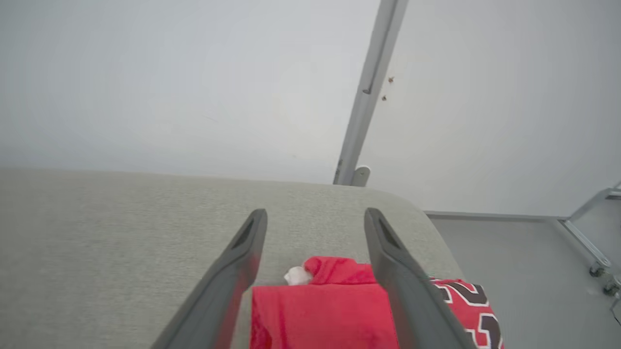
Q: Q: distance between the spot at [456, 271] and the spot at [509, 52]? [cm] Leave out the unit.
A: 51.8
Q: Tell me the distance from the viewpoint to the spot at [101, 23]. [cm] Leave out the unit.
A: 34.8
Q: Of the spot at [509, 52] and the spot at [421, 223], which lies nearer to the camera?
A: spot at [421, 223]
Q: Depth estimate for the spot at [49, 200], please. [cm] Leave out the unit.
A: 30.6
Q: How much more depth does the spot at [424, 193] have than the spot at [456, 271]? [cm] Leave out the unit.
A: 45.2
